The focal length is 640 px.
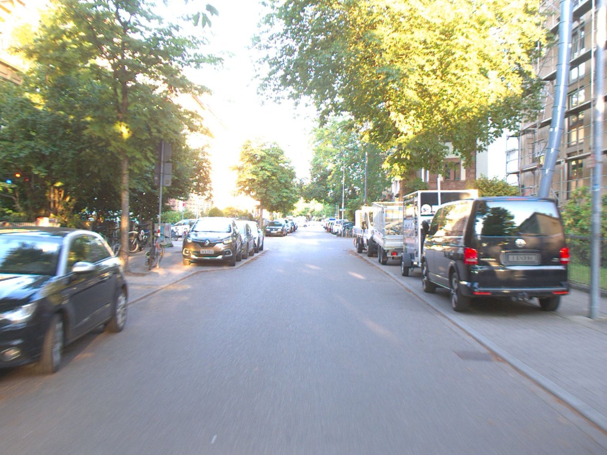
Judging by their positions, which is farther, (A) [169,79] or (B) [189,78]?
(B) [189,78]

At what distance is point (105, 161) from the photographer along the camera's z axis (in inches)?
735

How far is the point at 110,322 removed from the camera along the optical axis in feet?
29.1

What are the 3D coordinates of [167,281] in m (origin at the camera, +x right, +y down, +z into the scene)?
(-3.44, 1.31, 16.41)

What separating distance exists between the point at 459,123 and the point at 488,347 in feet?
56.2

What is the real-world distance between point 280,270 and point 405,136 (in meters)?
9.59

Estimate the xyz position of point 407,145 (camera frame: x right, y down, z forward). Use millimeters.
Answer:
(4006, -2999, 24540)

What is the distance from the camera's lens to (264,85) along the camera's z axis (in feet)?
79.1

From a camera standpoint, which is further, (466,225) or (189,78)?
(189,78)

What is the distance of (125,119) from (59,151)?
2.42 metres

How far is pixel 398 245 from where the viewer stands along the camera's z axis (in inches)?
878

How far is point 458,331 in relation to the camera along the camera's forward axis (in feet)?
31.2

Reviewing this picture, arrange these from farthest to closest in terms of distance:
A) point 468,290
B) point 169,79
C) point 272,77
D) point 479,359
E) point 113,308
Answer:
point 272,77 > point 169,79 > point 468,290 > point 113,308 > point 479,359

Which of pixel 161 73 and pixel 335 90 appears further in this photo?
pixel 335 90

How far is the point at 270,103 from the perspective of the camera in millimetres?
25327

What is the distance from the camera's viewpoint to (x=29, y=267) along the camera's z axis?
8.30m

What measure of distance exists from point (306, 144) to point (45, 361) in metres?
51.1

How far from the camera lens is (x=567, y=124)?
30004 mm

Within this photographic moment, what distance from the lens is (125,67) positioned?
51.8 ft

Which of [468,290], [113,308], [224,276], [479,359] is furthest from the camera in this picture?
[224,276]

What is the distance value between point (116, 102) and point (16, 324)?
40.5ft

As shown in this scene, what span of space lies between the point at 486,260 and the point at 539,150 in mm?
22588

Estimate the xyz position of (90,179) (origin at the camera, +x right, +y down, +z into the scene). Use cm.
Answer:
(-678, -145, 2068)
